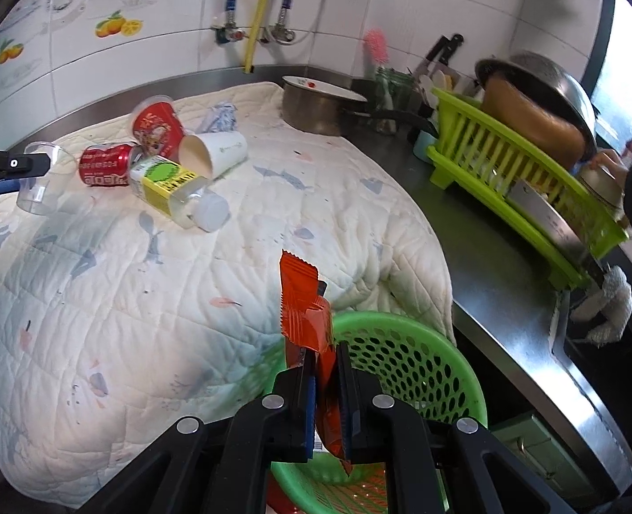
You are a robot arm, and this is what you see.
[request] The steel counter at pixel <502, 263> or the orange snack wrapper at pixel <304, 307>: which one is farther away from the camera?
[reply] The steel counter is further away.
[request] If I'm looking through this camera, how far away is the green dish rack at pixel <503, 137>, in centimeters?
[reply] Estimated at 32.6 centimeters.
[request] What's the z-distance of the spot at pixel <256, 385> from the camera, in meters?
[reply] About 0.309 meters from the camera.
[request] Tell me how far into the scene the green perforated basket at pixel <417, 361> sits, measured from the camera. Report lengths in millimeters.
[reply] About 353 millimeters.
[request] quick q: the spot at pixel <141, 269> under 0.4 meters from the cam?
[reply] Yes
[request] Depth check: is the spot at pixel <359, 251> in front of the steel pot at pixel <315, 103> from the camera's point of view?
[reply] Yes
